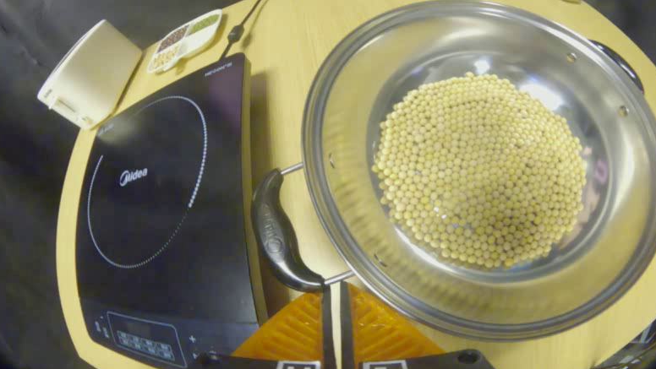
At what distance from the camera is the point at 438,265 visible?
176 millimetres

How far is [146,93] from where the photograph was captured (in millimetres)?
377

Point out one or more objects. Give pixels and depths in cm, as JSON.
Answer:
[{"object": "cooktop", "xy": [161, 193], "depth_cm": 20.8}, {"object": "pot", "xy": [487, 164], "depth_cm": 19.3}]

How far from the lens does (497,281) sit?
15.6 cm

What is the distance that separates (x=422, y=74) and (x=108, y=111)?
0.53 metres

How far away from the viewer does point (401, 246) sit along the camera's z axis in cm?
17.5

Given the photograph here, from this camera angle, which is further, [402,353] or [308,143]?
[308,143]

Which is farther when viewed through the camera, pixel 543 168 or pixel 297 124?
pixel 297 124

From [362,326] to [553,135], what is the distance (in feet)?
0.78

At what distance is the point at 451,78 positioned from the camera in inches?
8.87

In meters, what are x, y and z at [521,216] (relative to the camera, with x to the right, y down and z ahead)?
(0.149, 0.030, 0.171)

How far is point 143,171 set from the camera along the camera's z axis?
0.736 feet

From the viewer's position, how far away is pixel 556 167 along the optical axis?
170mm

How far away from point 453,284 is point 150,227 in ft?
0.79

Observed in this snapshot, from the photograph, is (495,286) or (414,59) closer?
(495,286)

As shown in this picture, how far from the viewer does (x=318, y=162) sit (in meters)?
0.16

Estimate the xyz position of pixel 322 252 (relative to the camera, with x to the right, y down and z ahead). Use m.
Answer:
(-0.004, 0.062, 0.211)

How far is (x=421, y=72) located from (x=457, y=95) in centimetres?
4.2
